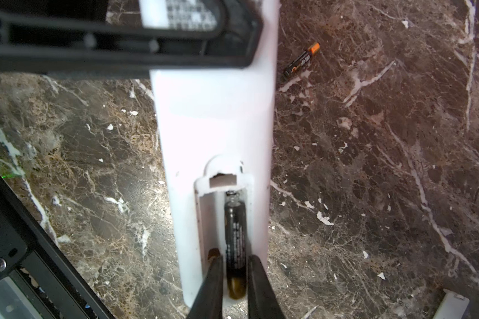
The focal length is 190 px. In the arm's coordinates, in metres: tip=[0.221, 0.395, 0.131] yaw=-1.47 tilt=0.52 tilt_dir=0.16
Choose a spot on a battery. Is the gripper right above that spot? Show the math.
Battery: at (235, 207)
Going straight down, the gripper lands at: (232, 267)
Gap right in the image ≈ 0.002 m
Gap up in the image ≈ 0.029 m
Image right, in the arm's axes = (cos(yaw), sin(yaw)) = (cos(-1.47), sin(-1.47)) = (0.101, -0.995)
Image up, in the arm's axes = (-sin(yaw), cos(yaw)) = (0.995, 0.101)
Move = gap right × image right + gap up × image up = 0.002 × (0.101, -0.995) + 0.029 × (0.995, 0.101) = (0.029, 0.001) m
New position = tip + move = (0.221, 0.395) + (0.029, 0.001) = (0.250, 0.396) m
Distance to move = √(0.029² + 0.001²) = 0.029 m
Lined up (within 0.02 m)? 0.029 ≥ 0.02, so no
